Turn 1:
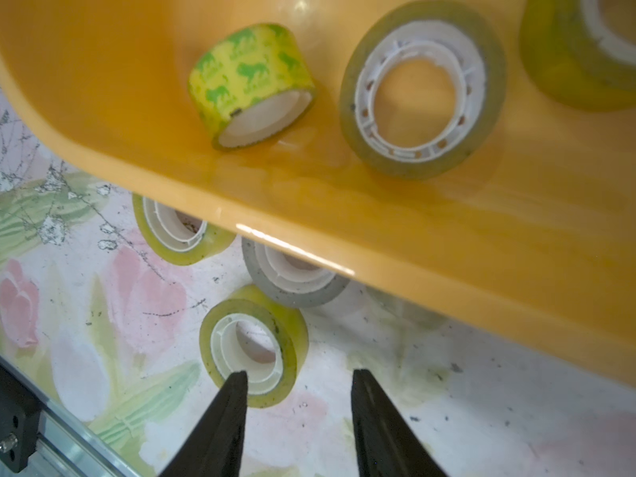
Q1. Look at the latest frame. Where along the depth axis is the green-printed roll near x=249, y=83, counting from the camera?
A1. Its depth is about 73 millimetres.

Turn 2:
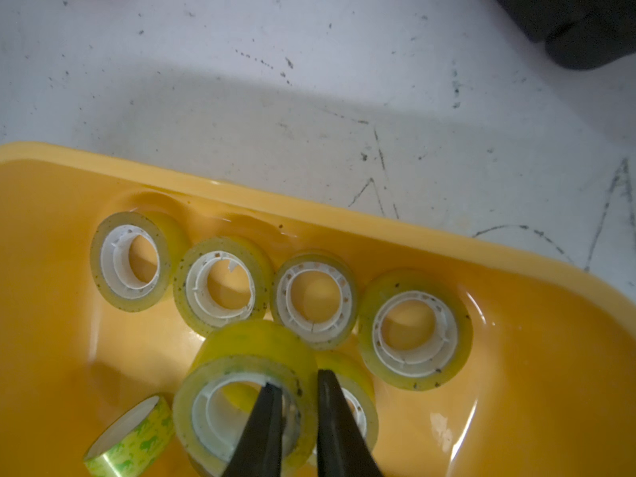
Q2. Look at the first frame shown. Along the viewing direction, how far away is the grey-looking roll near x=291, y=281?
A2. 102 millimetres.

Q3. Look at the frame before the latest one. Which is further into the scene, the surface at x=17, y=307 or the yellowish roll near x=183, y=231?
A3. The surface at x=17, y=307 is the more distant one.

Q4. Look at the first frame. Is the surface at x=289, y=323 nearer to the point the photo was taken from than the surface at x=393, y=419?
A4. no

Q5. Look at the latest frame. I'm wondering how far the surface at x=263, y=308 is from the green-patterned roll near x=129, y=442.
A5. I get 87 millimetres.

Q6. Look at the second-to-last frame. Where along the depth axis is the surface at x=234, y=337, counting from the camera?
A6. 127 millimetres from the camera.

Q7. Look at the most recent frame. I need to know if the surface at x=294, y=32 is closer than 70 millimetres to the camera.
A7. no

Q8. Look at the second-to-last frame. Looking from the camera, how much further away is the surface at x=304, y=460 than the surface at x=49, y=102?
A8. Around 74 millimetres, I think.

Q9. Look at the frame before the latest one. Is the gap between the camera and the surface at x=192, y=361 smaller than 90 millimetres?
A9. no

